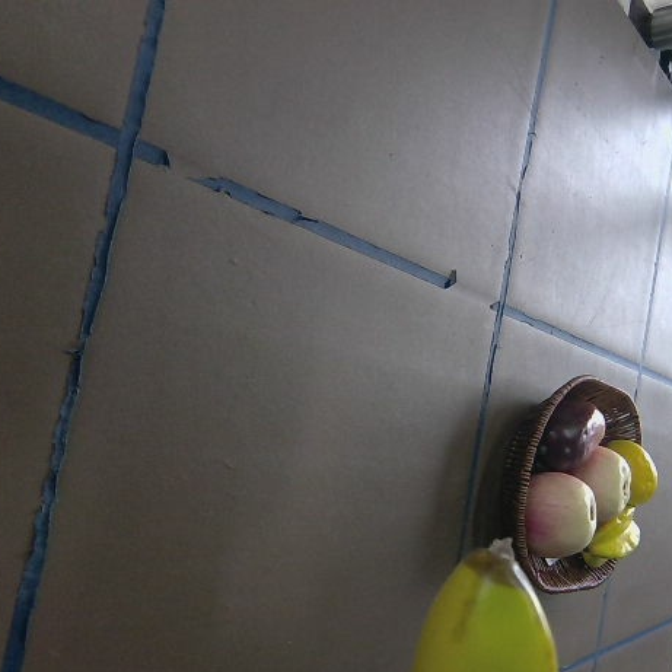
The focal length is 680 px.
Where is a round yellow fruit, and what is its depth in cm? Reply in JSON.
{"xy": [645, 480], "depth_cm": 78.2}
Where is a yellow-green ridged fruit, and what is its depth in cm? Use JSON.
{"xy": [480, 605], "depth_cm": 18.8}
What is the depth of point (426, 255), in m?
0.550
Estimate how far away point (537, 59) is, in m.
0.657
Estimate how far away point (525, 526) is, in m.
0.640
